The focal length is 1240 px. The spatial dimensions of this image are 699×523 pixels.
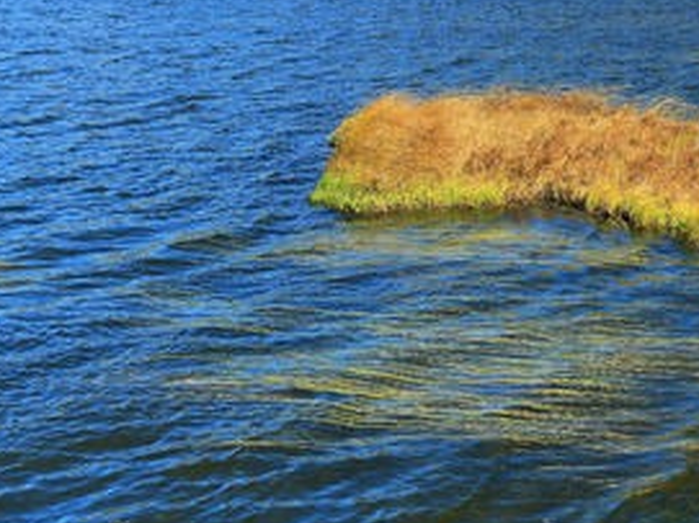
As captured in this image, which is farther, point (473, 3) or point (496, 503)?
point (473, 3)

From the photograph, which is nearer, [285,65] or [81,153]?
[81,153]

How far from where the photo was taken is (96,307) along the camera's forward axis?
19.8m

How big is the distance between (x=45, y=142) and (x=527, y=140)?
13306 mm

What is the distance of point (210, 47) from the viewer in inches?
2120

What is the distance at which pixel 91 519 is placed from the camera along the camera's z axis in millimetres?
12617

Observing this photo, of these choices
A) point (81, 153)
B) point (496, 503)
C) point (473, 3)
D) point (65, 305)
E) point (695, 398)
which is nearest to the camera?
point (496, 503)

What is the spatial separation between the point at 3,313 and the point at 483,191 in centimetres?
1084

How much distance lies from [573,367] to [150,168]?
16846 mm

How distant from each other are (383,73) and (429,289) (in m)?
25.5

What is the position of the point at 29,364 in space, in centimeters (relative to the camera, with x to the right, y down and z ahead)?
(-428, 142, 1722)

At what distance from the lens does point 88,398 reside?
626 inches

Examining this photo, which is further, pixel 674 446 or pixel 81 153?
pixel 81 153

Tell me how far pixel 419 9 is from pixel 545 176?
43.4 meters

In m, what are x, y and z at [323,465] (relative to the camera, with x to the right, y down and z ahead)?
(-0.28, 2.22, 13.51)

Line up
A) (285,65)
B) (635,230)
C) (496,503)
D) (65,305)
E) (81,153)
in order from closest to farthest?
1. (496,503)
2. (65,305)
3. (635,230)
4. (81,153)
5. (285,65)

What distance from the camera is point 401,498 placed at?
12573 mm

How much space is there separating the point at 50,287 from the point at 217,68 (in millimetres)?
27672

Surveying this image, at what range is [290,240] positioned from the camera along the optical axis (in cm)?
2402

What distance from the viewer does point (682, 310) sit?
18.7 m

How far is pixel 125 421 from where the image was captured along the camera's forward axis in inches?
593

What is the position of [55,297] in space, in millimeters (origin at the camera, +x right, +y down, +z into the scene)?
(-4652, 612, 20436)

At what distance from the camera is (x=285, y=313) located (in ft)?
63.4
